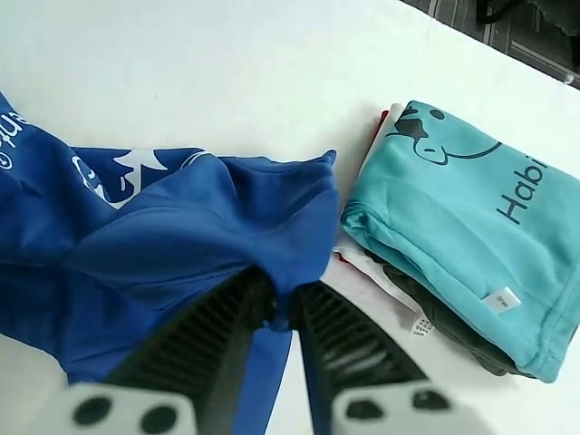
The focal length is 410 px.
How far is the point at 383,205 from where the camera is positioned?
0.23 metres

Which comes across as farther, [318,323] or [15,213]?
[15,213]

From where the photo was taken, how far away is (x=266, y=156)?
12.48 inches

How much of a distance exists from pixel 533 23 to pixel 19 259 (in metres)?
1.89

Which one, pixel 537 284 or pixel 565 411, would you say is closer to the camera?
pixel 537 284

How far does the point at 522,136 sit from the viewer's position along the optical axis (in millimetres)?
392

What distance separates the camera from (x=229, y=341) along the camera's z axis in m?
0.10

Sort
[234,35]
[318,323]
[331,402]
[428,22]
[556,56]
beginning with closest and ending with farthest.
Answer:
1. [331,402]
2. [318,323]
3. [234,35]
4. [428,22]
5. [556,56]

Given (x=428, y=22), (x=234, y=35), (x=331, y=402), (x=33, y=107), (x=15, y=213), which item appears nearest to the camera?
(x=331, y=402)

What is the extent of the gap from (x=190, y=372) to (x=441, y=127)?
26.2 centimetres

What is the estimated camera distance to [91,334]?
227 millimetres

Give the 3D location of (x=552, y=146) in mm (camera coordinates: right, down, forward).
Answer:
(246, -69, 398)

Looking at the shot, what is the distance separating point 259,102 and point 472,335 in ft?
0.76

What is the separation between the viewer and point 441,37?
40.8 cm

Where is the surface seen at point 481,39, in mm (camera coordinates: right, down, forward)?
(657, -641, 1473)

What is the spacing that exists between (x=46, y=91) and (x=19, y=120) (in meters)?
0.04

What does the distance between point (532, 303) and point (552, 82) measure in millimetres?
289

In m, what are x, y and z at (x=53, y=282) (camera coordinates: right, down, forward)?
(-0.137, 0.036, 0.230)

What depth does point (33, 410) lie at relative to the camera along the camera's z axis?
22.9 centimetres

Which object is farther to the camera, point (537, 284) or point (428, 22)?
point (428, 22)

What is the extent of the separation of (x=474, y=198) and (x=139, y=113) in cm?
24.4

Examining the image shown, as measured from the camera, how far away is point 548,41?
157.0cm

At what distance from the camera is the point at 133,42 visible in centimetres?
31.9
